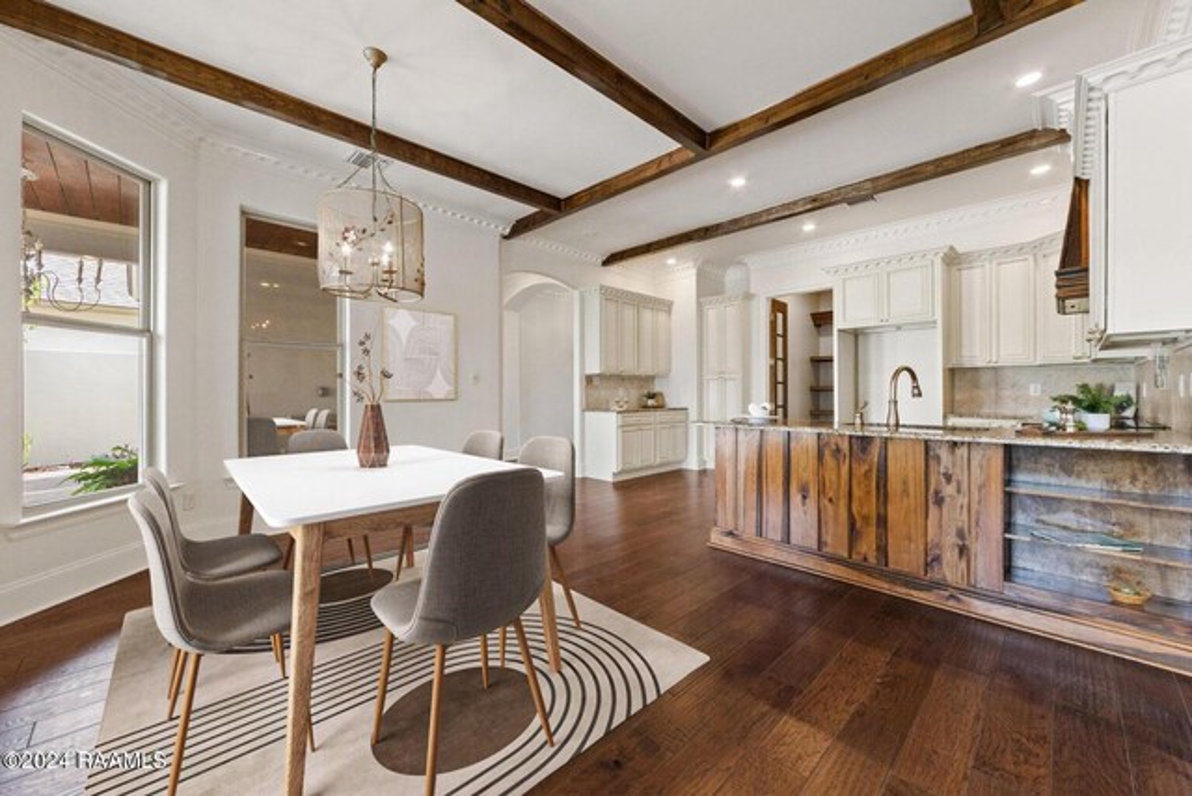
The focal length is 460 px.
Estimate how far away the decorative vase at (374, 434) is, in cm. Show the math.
Edge pixels: (372, 402), (372, 468)
Real span: about 32.4 cm
Span in pixels = 468 - 402 = 66 px
Depth = focal length * real span / span in pixels = 460 * 32.4 / 66 = 225.8 cm
